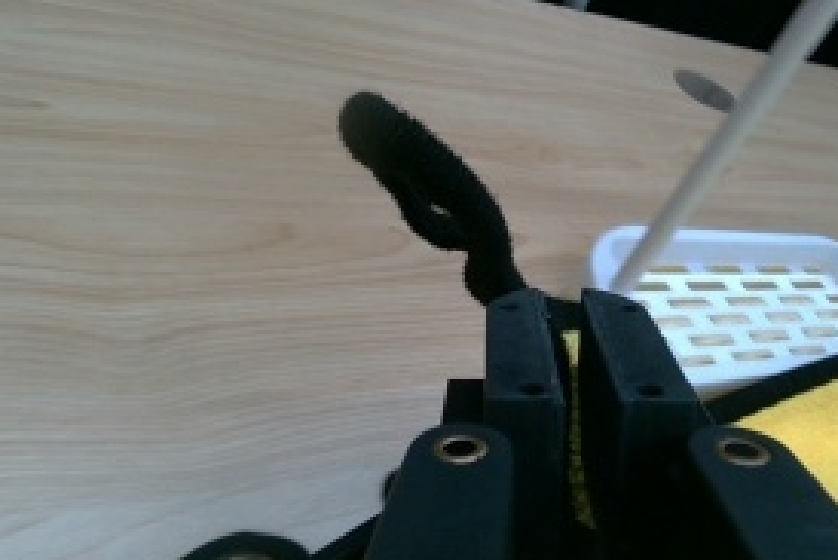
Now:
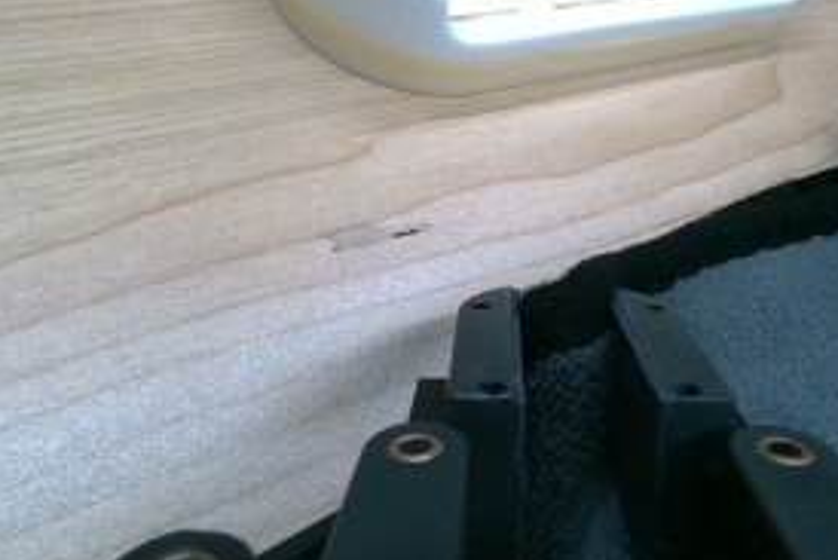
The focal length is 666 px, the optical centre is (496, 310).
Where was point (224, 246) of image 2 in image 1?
hidden
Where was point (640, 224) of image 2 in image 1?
hidden
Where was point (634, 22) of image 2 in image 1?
[783, 372]
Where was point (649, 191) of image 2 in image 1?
hidden
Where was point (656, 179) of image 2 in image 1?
hidden
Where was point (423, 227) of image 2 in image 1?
hidden
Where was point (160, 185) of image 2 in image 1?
hidden
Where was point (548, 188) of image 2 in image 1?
hidden
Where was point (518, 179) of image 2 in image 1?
hidden
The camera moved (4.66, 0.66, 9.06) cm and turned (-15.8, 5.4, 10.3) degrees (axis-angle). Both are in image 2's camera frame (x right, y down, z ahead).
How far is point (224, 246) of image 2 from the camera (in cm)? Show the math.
Match in image 1: hidden, so can't triangulate
Depth by eye ≈ 11.2 cm
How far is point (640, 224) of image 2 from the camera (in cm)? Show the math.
Match in image 1: hidden, so can't triangulate
Depth by eye ≈ 14.8 cm
